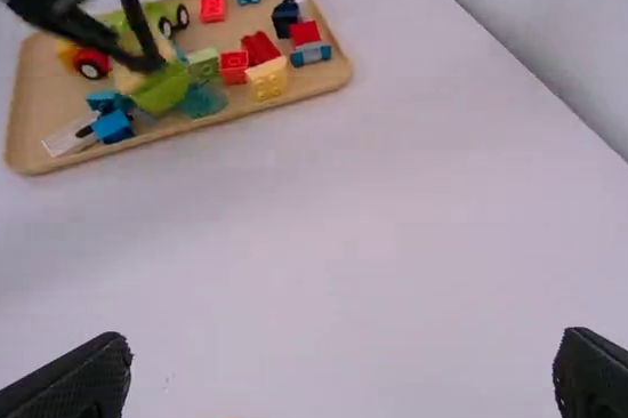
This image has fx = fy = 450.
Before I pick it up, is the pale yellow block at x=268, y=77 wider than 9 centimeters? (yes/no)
No
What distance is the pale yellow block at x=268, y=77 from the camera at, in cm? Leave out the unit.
47.7
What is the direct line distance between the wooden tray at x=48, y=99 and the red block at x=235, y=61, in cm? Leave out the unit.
22.7
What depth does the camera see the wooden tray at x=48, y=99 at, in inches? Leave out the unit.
20.4
